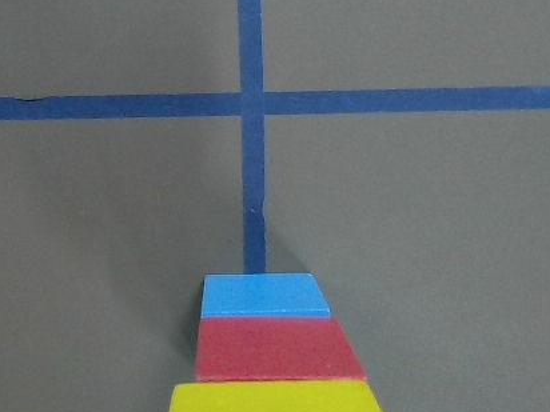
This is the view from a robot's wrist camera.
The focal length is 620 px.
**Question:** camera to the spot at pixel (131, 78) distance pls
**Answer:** Around 10.4 inches.

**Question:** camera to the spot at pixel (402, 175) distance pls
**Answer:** Around 11.1 inches.

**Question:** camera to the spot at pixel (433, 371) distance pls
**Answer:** Around 11.8 inches.

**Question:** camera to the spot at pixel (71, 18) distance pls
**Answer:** Around 10.2 inches.

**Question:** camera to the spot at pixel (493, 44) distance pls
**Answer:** Around 10.8 inches.

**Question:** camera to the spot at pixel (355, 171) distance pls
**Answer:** Around 11.0 inches.

